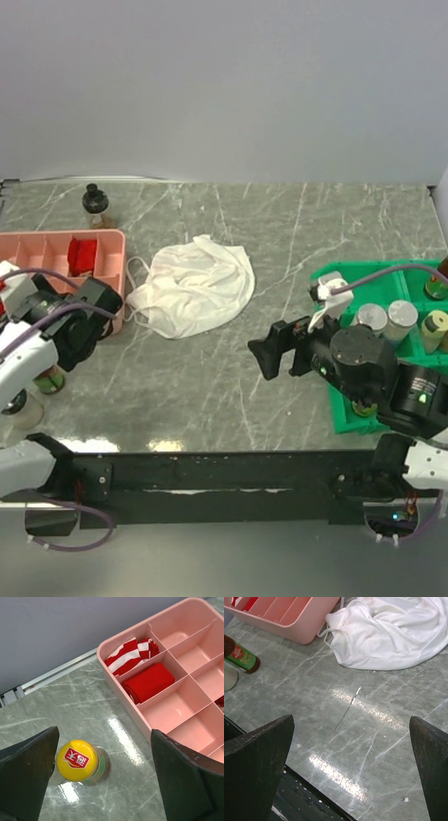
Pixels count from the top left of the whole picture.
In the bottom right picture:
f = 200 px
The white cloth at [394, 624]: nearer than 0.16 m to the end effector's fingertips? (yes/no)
no

